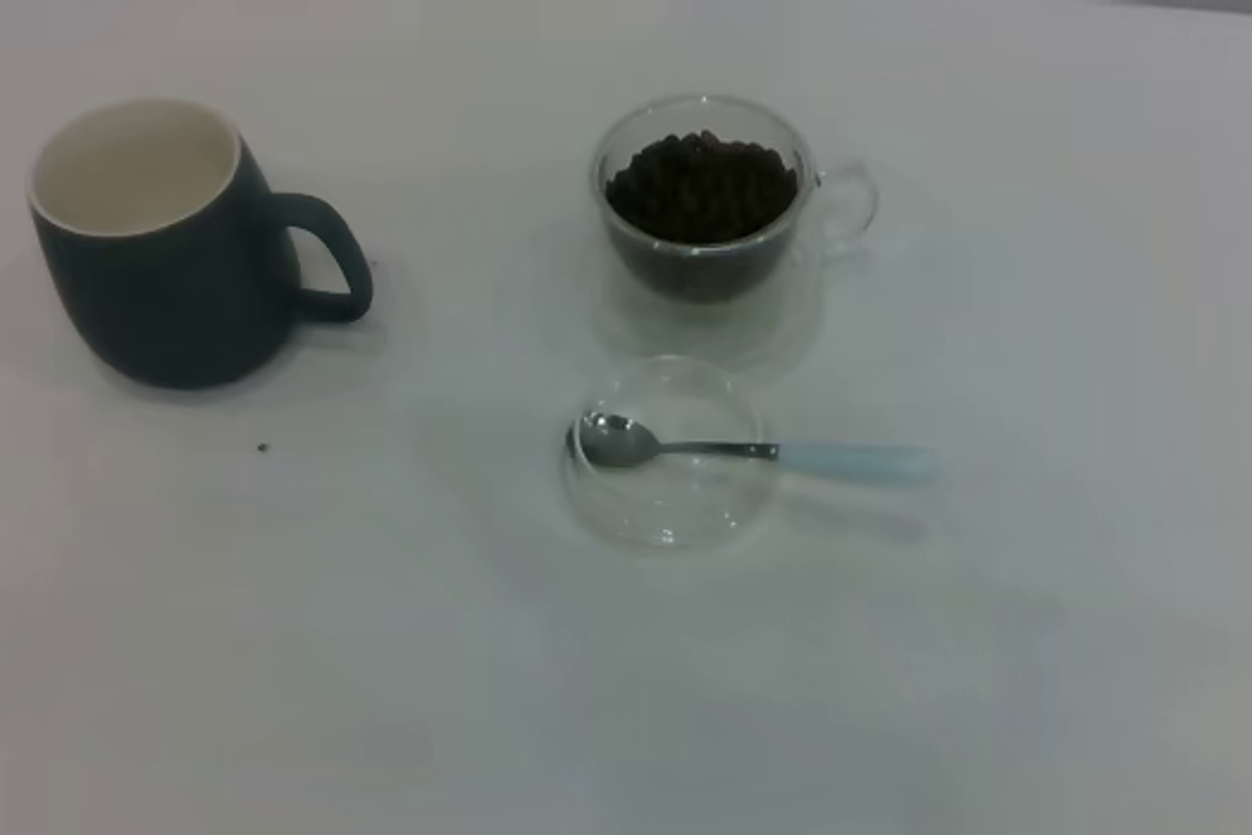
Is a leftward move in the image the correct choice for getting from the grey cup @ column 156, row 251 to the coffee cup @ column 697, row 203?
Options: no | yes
no
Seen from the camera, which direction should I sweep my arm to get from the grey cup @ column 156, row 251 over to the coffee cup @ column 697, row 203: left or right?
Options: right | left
right
